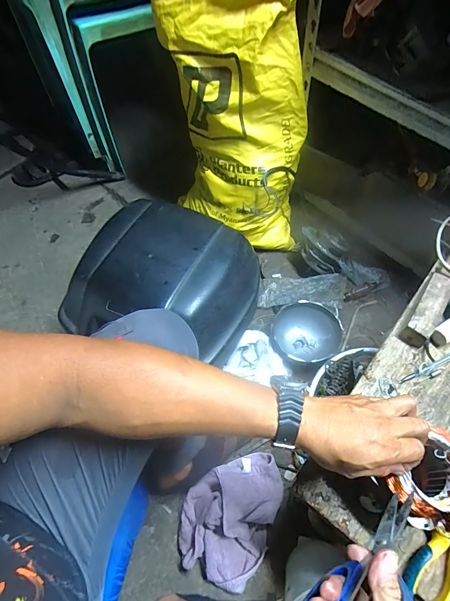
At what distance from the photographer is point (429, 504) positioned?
1.073ft

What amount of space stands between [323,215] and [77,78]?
1.02 meters

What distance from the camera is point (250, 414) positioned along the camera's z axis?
12.16 inches

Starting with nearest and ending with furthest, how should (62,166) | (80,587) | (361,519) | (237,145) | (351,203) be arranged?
1. (80,587)
2. (361,519)
3. (237,145)
4. (351,203)
5. (62,166)

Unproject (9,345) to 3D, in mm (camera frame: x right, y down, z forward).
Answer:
(-173, 39, 271)

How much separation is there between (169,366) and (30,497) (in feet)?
0.83

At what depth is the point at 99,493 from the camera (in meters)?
0.40

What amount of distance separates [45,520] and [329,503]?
1.168 feet

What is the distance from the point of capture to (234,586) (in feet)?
1.95

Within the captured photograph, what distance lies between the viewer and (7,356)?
0.850ft

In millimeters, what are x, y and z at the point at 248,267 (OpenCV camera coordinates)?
(53, -67, 709)

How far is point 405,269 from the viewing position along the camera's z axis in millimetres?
976

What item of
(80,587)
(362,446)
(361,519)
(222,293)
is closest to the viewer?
(362,446)

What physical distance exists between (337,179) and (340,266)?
0.27m

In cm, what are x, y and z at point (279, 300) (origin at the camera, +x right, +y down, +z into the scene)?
(15.6, 0.5, 91.2)

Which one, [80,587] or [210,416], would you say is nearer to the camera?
[210,416]

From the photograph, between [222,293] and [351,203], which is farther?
[351,203]

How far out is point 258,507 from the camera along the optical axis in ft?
2.06

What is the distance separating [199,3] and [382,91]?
0.39 m

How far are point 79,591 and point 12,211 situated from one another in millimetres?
1255

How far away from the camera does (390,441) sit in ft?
1.00

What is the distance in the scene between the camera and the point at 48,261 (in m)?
1.09

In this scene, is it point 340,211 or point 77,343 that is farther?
point 340,211
